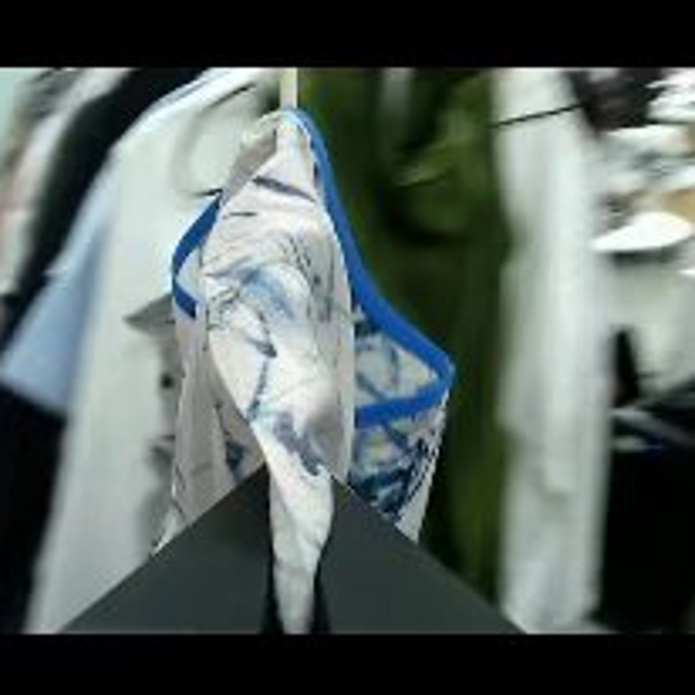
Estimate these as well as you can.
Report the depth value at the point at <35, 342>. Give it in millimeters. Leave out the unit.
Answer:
570
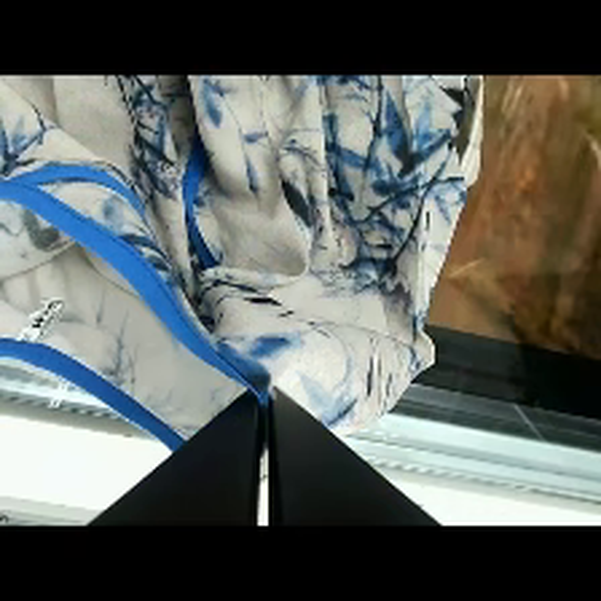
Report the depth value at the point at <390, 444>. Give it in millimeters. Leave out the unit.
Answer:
525
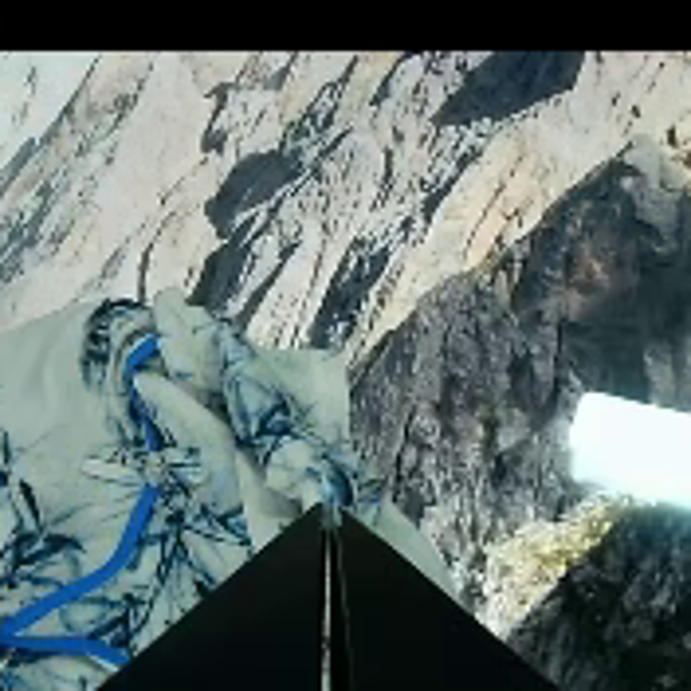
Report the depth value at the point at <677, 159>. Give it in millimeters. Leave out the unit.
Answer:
578
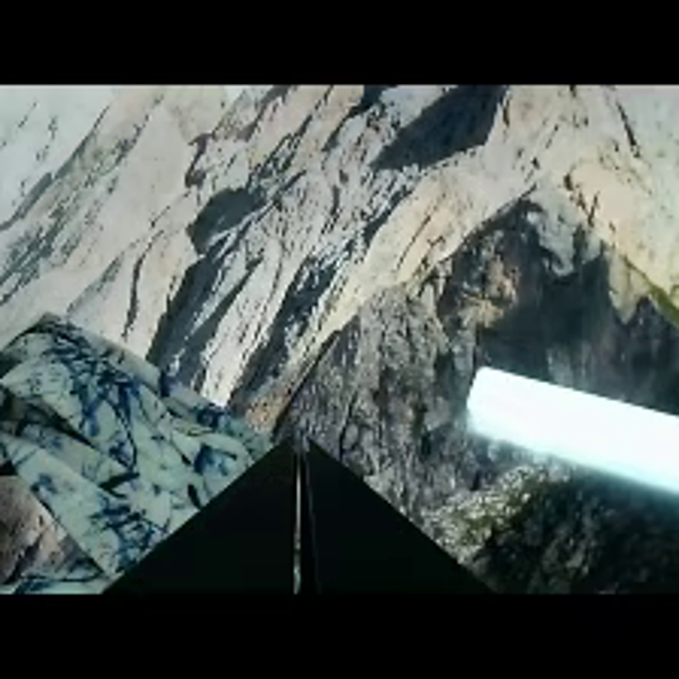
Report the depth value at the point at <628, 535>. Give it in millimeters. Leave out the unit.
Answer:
443
